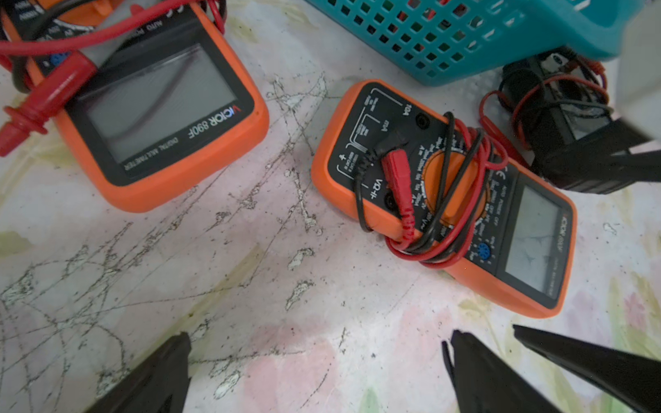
- Looking at this photo, what's the depth of point column 302, row 236? Tell me briefly.
- Estimated at 0.174 m.
- Checking: how far is point column 408, row 353 from my camera right now? Answer in a sentence.
- Point column 408, row 353 sits about 0.187 m away.
- Range to point column 593, row 400? Tell me briefly.
- Around 0.234 m.
- Compared with point column 462, row 178, is point column 65, row 107 farther from the camera? Yes or no?
- No
